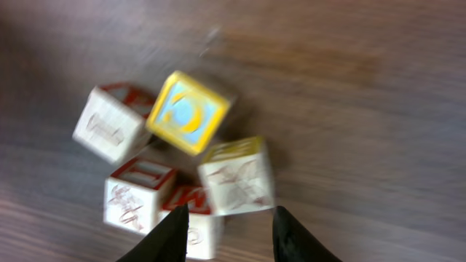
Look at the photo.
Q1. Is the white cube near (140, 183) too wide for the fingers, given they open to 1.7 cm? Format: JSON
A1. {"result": true}

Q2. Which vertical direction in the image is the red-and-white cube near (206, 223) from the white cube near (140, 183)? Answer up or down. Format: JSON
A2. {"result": "down"}

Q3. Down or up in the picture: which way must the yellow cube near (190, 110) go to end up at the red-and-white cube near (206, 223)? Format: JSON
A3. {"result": "down"}

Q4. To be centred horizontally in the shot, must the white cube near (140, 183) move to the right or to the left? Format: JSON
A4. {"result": "right"}

